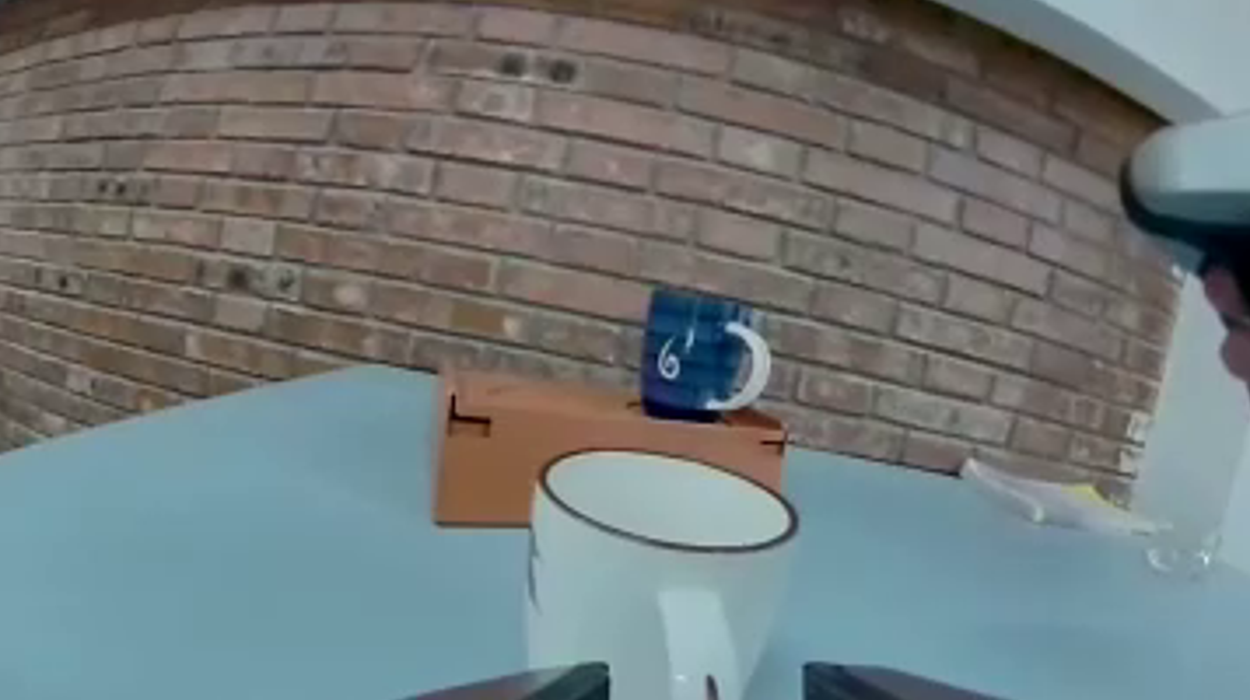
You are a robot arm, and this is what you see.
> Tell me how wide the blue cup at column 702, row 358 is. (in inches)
3.4 in
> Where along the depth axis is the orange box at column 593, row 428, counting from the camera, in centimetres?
31.5 cm
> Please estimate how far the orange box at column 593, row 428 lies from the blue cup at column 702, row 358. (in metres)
0.089 m
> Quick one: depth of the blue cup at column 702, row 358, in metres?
0.354 m
